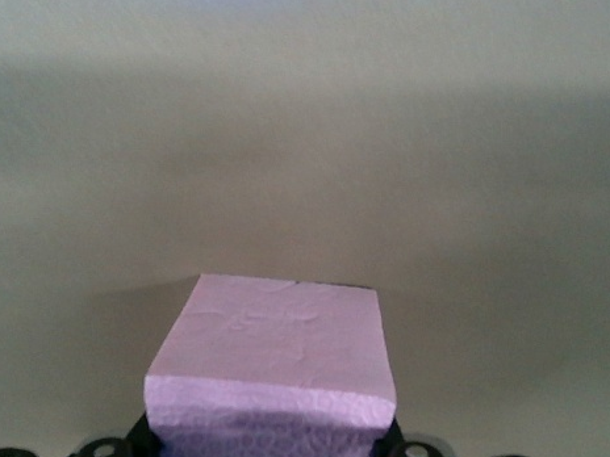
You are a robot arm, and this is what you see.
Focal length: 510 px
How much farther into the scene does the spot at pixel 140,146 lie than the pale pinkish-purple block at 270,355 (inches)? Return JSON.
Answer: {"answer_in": 1}
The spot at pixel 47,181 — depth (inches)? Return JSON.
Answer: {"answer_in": 6}
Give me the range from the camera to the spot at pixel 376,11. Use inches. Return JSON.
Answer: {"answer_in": 5}
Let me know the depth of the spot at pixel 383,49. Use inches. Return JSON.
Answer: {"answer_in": 6}
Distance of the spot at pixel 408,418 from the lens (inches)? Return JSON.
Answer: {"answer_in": 8}
